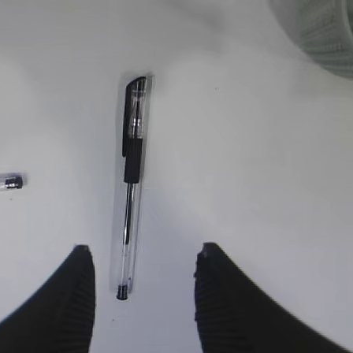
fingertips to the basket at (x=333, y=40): 8.2 cm to the right; 5.7 cm up; 7.1 cm forward
